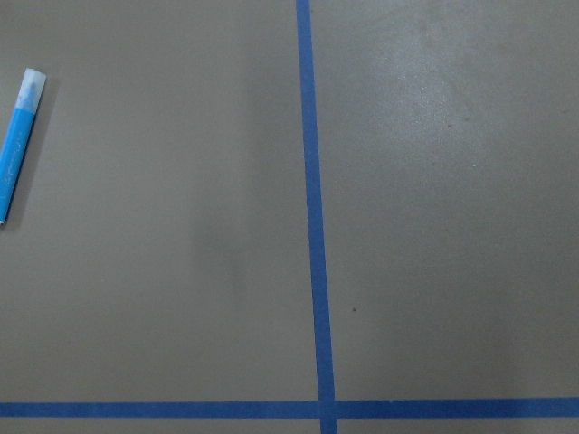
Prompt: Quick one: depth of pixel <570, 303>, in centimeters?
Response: The camera is 23.2 cm from pixel <570, 303>.

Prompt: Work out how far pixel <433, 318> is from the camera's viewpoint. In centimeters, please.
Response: Close to 24.7 cm.

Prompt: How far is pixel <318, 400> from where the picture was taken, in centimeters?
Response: The depth is 25.3 cm.

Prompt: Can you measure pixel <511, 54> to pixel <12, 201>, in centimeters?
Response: Just about 38.7 cm.

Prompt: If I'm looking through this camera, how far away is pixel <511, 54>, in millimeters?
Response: Its depth is about 268 mm.

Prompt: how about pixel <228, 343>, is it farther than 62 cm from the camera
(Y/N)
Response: N.

